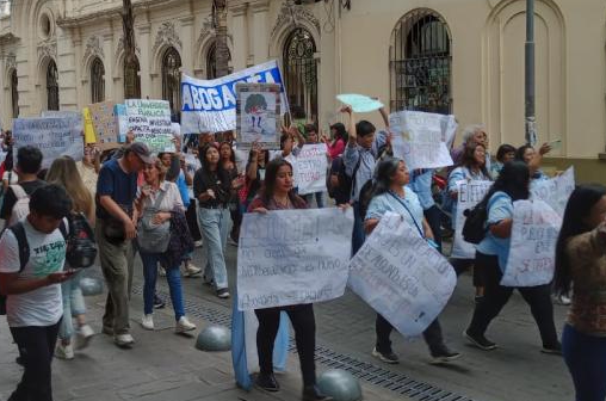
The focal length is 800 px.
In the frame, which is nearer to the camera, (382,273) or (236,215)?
(382,273)

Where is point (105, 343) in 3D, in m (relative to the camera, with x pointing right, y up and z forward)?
(-1.64, -1.19, 6.60)

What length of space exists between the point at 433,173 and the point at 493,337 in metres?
3.59

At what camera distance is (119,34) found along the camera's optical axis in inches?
1064

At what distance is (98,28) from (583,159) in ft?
64.6

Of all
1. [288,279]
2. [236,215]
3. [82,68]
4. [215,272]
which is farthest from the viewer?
[82,68]

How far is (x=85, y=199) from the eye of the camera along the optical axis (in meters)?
6.27

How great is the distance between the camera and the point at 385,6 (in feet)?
55.8

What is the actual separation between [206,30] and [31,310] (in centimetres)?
1899

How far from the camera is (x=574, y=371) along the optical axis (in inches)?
162

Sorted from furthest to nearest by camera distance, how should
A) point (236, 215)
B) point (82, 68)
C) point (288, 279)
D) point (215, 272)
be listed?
point (82, 68), point (236, 215), point (215, 272), point (288, 279)

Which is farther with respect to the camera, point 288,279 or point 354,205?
point 354,205

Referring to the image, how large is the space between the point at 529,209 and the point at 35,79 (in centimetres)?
3087

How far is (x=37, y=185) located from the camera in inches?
222

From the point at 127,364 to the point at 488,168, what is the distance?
15.2ft

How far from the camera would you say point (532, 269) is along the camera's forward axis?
237 inches

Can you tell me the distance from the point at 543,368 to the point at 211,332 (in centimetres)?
257

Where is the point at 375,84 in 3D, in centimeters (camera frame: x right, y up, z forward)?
(157, 254, 1743)

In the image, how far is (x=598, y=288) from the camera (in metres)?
3.94

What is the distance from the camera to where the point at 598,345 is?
12.9 feet

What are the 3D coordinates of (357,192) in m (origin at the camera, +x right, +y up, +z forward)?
(0.62, 0.09, 9.24)

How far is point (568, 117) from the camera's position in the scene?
1395 cm

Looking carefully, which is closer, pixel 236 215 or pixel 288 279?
pixel 288 279
